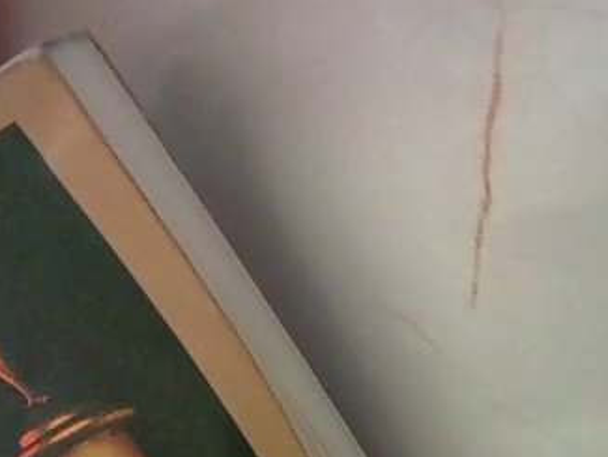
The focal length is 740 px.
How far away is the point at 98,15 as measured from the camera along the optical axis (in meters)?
0.10

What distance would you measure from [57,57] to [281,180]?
0.03 meters

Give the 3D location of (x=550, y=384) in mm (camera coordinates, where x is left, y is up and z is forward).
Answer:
(-29, -18, 84)

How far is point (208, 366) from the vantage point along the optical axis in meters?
0.08

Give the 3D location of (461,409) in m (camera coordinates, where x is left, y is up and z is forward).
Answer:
(-0.020, -0.023, 0.094)

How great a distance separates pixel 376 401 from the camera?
10.2cm

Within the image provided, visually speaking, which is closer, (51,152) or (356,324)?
(51,152)

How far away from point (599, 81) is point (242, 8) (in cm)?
4.1

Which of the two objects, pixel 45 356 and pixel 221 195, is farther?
pixel 221 195

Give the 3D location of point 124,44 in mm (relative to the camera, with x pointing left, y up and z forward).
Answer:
(24, 25, 101)

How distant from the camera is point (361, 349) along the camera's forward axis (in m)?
0.10

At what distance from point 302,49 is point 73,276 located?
0.117 ft

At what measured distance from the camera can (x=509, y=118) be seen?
0.07 m

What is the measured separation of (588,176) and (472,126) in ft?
0.04

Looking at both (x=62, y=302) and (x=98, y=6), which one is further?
(x=98, y=6)

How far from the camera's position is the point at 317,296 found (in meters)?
0.10

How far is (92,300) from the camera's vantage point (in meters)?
0.08

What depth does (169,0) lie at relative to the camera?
0.09 m

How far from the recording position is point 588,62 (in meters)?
0.07

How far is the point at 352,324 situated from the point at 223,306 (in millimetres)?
25
